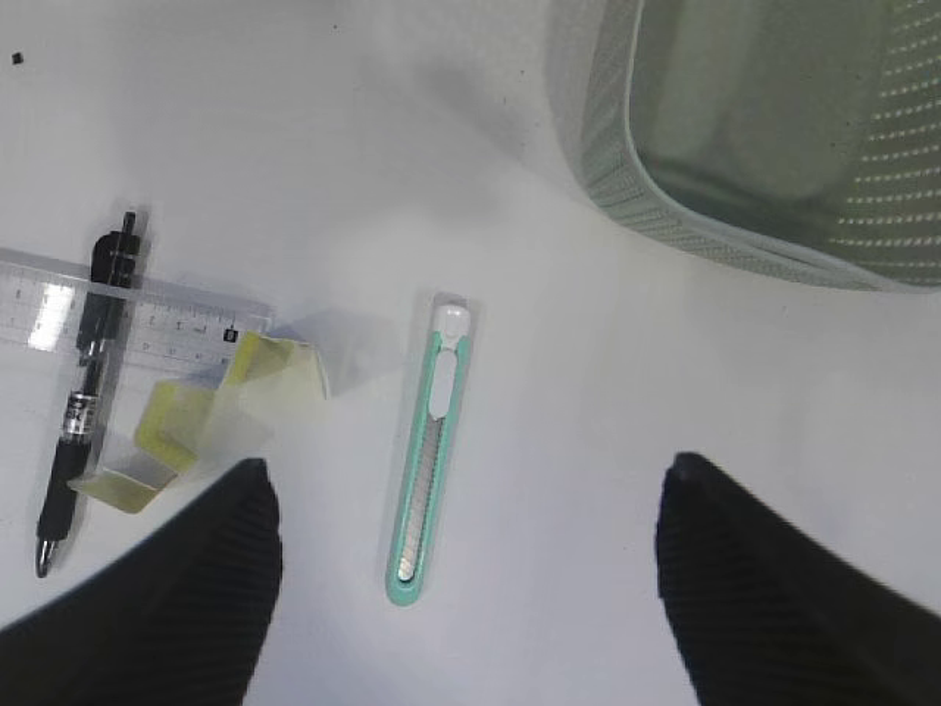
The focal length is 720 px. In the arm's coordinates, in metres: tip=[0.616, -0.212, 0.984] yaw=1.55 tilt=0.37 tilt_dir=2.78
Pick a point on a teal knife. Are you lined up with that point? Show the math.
Teal knife: pixel (428, 456)
Going straight down, the gripper lands at: (400, 351)
Gap right in the picture: about 0.012 m
Gap up in the picture: about -0.044 m
Picture right, in the arm's axes = (cos(yaw), sin(yaw)) = (cos(1.55), sin(1.55)) = (0.021, 1.000)
Picture up, in the arm's axes = (-sin(yaw), cos(yaw)) = (-1.000, 0.021)
Move = gap right * picture right + gap up * picture up = 0.012 * (0.021, 1.000) + (-0.044) * (-1.000, 0.021) = (0.044, 0.011) m
New position = tip + move = (0.616, -0.212) + (0.044, 0.011) = (0.660, -0.201) m
Length of the move = sqrt(0.044^2 + 0.011^2) = 0.045 m
Lined up (within 0.02 m)? 0.045 >= 0.02, so no
